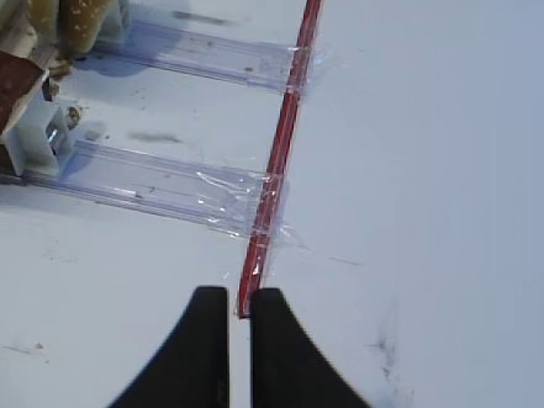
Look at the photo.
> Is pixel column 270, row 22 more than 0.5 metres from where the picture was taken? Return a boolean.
False
